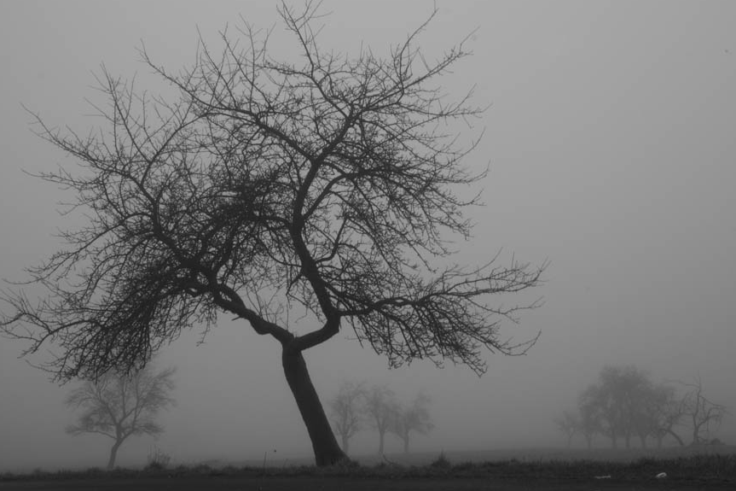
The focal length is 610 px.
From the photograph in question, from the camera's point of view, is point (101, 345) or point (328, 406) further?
point (328, 406)

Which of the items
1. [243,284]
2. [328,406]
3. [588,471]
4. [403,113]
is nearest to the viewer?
[588,471]

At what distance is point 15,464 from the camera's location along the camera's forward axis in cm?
7696

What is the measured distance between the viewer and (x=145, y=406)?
152ft

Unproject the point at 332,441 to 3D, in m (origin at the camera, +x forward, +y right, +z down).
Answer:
(14.14, -0.83, 4.53)

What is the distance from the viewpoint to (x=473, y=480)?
347 inches

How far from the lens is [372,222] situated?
1323cm

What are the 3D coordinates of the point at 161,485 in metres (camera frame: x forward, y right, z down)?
(10.84, -3.68, 4.27)

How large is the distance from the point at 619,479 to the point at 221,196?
8.82 m

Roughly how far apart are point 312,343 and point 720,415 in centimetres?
3067

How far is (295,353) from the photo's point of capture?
1461 centimetres

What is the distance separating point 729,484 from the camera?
23.0 feet

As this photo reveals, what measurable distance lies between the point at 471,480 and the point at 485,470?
1145 mm

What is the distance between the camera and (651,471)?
851 centimetres

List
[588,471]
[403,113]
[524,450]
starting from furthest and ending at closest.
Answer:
[524,450] → [403,113] → [588,471]

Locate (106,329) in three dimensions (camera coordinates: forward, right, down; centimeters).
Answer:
(1264, -544, 173)

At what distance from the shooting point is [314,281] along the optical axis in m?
13.0

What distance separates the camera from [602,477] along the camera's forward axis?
822 cm

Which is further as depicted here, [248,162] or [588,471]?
[248,162]

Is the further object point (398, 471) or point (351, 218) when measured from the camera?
point (351, 218)

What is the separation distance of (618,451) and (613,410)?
55.8ft

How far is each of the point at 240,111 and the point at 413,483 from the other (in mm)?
8097

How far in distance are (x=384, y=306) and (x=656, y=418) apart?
6376 centimetres
